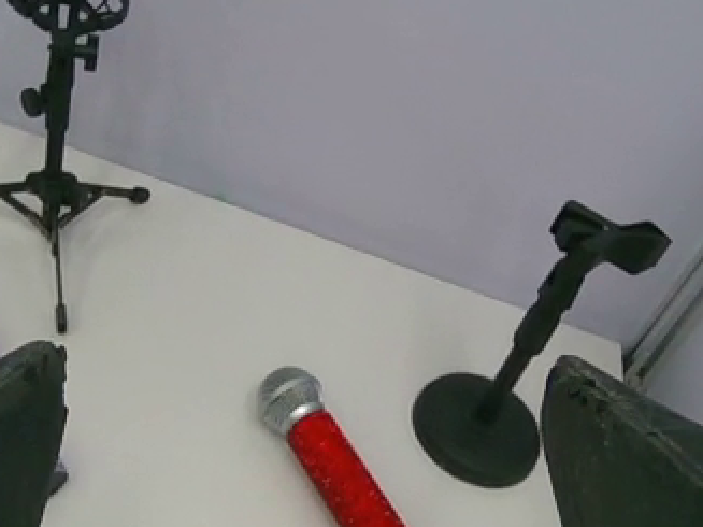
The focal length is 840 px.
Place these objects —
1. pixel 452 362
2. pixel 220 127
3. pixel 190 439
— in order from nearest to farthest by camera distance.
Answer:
pixel 190 439 < pixel 452 362 < pixel 220 127

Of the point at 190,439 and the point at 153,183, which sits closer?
the point at 190,439

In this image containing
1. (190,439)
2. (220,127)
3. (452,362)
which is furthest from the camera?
(220,127)

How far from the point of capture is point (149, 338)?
67.8 cm

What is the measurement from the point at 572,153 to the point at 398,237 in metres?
0.19

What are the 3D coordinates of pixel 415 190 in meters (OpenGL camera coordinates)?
(0.061, 0.070, -0.813)

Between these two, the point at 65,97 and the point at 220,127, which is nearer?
the point at 65,97

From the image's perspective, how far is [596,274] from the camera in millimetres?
830

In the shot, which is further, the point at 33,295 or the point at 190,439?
the point at 33,295

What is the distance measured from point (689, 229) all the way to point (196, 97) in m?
0.47

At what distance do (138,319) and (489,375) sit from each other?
1.023 ft

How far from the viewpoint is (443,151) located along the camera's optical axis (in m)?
0.78

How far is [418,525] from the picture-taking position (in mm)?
619

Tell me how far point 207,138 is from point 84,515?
0.40 metres

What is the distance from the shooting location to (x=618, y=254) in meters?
0.57

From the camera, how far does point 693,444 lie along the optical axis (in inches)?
3.98

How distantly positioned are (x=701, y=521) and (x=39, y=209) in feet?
2.43

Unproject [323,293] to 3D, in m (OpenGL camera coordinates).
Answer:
(-0.027, -0.028, -0.778)

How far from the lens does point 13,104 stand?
841mm

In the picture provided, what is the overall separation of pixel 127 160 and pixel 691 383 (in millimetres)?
582

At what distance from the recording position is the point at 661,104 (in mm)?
718

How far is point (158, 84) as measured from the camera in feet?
2.62

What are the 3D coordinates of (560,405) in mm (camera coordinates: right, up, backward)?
(34, -23, -139)
